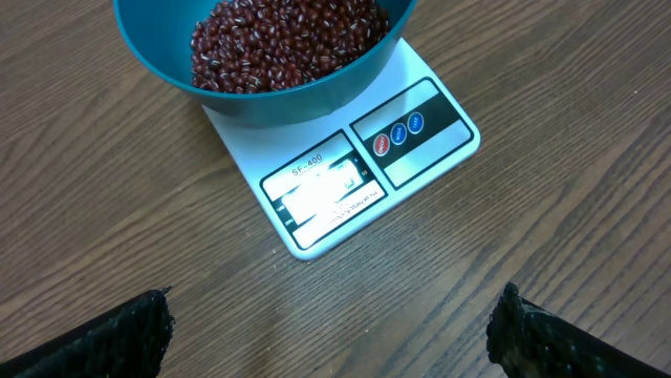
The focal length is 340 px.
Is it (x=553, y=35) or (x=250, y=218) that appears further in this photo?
(x=553, y=35)

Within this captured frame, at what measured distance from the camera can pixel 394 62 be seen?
0.246 metres

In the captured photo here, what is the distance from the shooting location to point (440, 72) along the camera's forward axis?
26.6cm

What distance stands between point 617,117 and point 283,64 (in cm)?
24.0

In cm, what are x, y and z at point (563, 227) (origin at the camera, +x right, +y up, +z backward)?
(15.0, -2.4, -22.4)

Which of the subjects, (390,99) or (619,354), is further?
(390,99)

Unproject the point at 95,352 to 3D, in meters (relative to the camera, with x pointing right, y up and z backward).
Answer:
(-0.049, -0.033, -0.068)

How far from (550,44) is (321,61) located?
0.188 metres

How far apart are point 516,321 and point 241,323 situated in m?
0.181

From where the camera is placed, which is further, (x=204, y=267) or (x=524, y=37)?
(x=524, y=37)

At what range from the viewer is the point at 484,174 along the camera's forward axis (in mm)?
239

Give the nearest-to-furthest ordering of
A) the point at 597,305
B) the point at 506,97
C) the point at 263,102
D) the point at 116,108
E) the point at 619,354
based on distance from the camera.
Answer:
the point at 619,354, the point at 263,102, the point at 597,305, the point at 506,97, the point at 116,108

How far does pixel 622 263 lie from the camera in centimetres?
21.4

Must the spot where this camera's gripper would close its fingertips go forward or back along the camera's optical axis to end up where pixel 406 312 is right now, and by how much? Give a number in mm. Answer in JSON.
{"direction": "forward", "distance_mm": 121}

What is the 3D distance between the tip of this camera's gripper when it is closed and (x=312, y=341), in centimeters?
13.6

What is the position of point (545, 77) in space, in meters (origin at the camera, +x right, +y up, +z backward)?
(0.160, 0.087, -0.258)

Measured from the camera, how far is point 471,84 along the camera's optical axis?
0.261 meters

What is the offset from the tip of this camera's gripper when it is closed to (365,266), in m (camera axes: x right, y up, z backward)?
(0.020, -0.016, -0.131)

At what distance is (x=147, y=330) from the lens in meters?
0.085

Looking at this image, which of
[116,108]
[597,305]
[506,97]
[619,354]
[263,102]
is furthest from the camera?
[116,108]

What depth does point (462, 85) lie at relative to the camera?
26.2cm

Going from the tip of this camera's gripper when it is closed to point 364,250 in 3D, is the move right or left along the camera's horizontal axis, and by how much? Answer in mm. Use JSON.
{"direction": "right", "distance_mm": 20}

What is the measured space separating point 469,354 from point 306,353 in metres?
0.100

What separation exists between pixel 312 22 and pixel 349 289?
0.179 meters

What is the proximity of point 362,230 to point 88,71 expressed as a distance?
277 mm

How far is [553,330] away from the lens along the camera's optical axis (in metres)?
0.073

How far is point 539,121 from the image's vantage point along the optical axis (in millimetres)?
248
